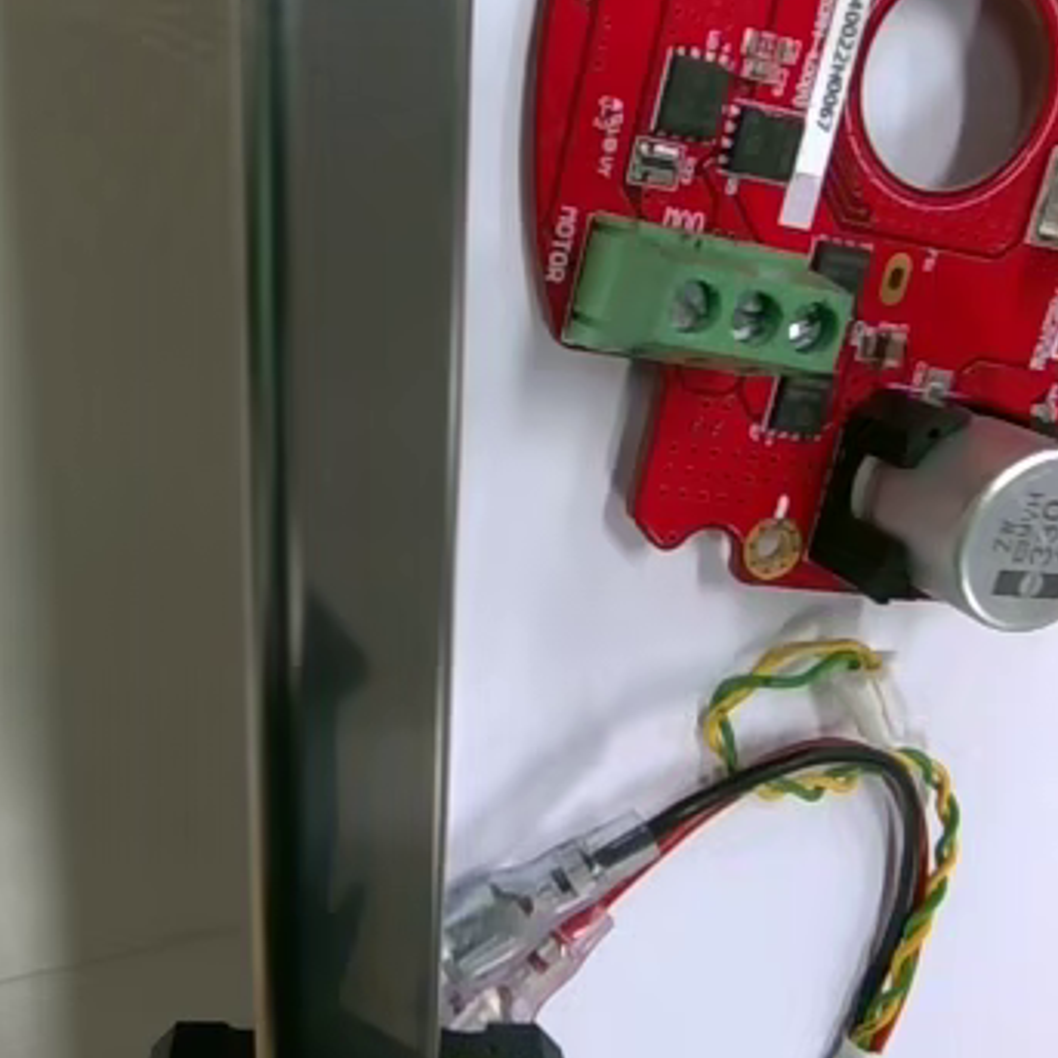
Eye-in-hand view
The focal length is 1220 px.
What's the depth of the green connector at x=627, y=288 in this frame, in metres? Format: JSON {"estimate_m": 0.119}
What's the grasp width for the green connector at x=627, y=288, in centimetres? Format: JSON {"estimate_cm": 1.2}
